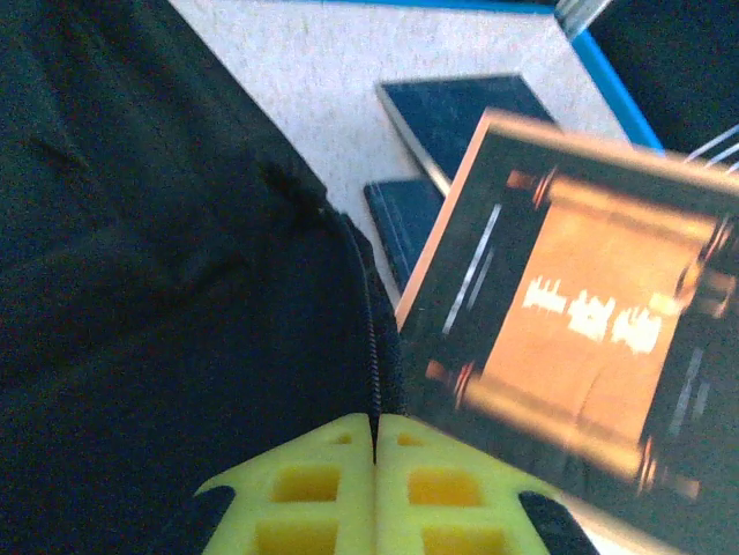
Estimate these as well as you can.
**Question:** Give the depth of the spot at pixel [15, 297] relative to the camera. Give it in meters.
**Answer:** 0.203 metres

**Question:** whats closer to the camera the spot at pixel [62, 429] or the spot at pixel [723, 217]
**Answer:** the spot at pixel [723, 217]

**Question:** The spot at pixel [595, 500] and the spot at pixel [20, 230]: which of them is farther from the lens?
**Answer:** the spot at pixel [20, 230]

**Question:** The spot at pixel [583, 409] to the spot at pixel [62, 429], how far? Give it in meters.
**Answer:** 0.224 metres

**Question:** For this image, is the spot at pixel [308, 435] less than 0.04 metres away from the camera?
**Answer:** no

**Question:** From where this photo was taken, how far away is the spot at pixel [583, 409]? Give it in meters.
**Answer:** 0.167 metres

